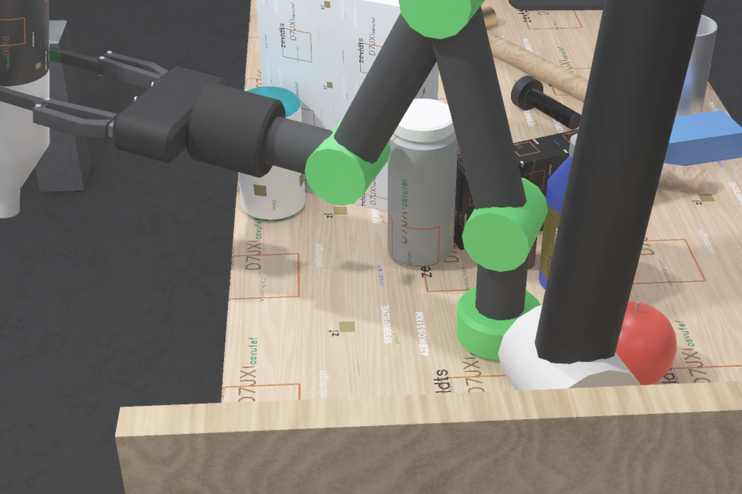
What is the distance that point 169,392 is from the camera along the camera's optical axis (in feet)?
6.472

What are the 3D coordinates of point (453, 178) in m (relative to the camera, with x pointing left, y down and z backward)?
(-0.075, -0.063, -1.069)

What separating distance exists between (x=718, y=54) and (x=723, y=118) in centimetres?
185.4

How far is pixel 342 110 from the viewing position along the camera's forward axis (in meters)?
1.147

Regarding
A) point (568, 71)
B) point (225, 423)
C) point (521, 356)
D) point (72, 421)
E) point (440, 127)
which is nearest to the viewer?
point (225, 423)

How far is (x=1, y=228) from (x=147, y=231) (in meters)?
0.301

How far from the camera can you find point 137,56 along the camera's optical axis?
3.040m

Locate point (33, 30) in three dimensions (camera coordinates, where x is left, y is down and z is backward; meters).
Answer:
(0.295, -0.189, -1.022)

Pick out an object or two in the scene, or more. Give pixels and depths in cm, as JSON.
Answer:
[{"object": "bolt", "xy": [536, 98], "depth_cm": 134.0}]

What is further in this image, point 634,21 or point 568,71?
point 568,71

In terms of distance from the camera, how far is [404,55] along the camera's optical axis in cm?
89.0

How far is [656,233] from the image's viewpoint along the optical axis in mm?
1156

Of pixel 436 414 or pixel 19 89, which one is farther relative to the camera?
pixel 19 89

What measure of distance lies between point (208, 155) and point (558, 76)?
1.785ft

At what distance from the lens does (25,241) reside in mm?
2345

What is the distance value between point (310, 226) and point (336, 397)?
0.255 meters

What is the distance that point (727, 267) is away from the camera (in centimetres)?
110.8

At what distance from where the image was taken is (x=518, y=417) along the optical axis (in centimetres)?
54.6
